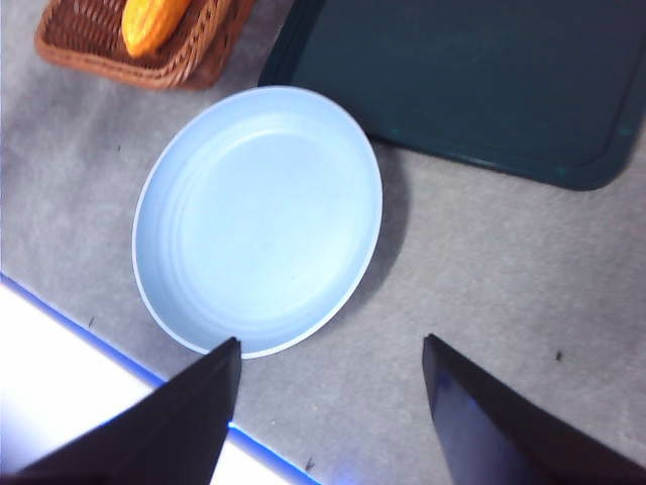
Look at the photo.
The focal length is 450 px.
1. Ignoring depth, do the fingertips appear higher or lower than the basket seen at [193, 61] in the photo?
Lower.
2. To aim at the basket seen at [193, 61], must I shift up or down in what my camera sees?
Up.
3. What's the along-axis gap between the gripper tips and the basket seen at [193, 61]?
About 25.6 cm.
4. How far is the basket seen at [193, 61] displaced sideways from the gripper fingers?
10.1 cm to the left.
